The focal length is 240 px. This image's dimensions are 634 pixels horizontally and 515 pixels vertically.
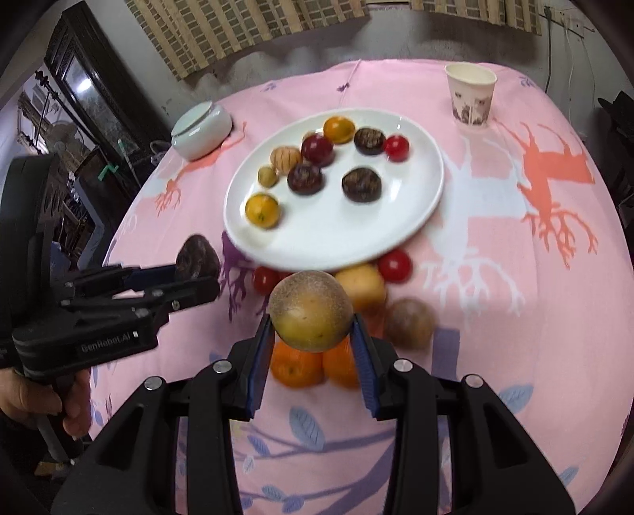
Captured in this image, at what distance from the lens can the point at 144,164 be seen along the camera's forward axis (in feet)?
3.961

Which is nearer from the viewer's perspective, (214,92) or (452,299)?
(452,299)

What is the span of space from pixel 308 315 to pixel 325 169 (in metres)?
0.234

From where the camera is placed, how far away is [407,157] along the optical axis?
0.257m

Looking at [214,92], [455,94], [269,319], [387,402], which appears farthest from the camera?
[214,92]

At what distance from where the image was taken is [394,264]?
19.3 cm

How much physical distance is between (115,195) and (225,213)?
71.88 inches

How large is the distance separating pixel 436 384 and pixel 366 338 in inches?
1.43

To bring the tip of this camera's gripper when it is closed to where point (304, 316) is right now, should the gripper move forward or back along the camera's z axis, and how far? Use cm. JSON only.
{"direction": "back", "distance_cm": 2.6}

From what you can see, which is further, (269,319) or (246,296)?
(246,296)

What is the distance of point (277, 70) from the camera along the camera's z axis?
828 millimetres

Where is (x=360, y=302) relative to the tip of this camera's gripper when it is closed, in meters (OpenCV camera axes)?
(0.035, -0.002, 0.057)

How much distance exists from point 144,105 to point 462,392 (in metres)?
1.706

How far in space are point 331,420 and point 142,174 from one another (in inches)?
67.70

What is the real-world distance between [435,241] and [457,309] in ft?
0.224

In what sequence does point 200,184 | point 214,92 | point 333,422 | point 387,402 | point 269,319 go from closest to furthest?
1. point 387,402
2. point 269,319
3. point 333,422
4. point 200,184
5. point 214,92

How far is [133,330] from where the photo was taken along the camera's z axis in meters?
0.084

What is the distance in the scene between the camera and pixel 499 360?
0.144m

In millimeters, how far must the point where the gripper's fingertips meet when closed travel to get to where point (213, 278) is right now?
80

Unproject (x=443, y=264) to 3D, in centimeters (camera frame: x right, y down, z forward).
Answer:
(11.7, 0.5, 19.9)

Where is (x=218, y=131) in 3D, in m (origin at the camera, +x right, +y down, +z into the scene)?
(-0.194, -0.257, 0.415)

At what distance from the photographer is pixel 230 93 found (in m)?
0.963

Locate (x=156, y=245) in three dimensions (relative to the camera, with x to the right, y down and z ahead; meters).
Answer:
(-0.269, -0.023, 0.351)

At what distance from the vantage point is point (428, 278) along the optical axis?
0.652ft

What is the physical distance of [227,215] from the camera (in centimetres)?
26.8

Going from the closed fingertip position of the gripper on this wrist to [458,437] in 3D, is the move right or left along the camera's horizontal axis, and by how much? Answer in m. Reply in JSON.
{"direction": "right", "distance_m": 0.045}

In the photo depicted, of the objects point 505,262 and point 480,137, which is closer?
point 505,262
